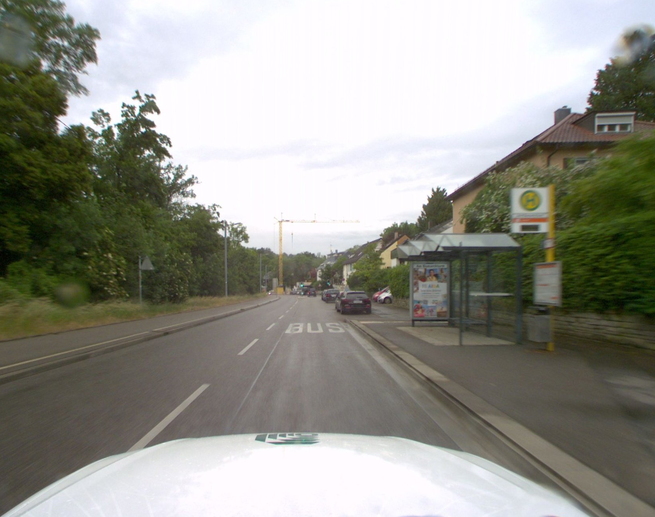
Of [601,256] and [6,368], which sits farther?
[601,256]

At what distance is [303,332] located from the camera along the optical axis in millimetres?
13468

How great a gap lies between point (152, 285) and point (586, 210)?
23220 mm

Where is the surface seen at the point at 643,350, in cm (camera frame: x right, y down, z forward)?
(643, 192, 872)

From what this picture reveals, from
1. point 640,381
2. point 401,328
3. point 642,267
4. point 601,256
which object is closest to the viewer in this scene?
point 640,381

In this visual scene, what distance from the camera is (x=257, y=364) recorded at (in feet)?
24.9

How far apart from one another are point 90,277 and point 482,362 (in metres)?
16.7

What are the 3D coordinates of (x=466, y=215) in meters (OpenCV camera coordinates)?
(5.68, -1.71, 17.25)

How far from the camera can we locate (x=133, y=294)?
19967mm

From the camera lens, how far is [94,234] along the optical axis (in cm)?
1673

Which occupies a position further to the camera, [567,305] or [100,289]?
[100,289]

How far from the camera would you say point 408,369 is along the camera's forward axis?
6.92 metres

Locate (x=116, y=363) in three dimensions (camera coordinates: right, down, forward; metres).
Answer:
(-4.40, 2.13, 7.34)

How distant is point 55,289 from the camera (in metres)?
14.3

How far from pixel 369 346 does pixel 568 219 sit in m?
7.23

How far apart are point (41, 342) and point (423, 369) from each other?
9340 millimetres

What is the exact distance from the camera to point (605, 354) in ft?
26.9

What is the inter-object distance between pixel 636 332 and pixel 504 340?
2.47 meters

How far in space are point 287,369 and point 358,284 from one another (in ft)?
177

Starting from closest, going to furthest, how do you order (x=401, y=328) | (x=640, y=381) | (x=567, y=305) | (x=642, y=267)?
(x=640, y=381) < (x=642, y=267) < (x=567, y=305) < (x=401, y=328)

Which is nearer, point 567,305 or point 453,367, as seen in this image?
point 453,367

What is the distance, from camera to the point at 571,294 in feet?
35.9

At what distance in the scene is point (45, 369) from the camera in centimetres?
650
